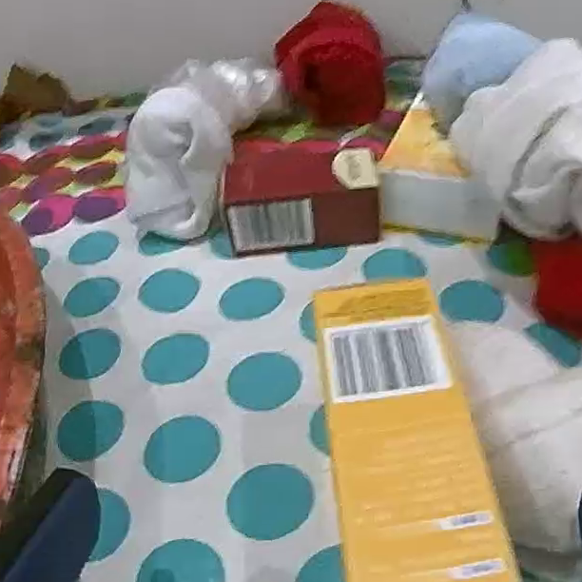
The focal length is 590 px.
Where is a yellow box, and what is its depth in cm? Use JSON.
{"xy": [429, 562], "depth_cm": 9.7}
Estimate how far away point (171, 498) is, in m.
0.157
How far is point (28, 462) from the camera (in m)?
0.157
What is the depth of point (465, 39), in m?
0.247
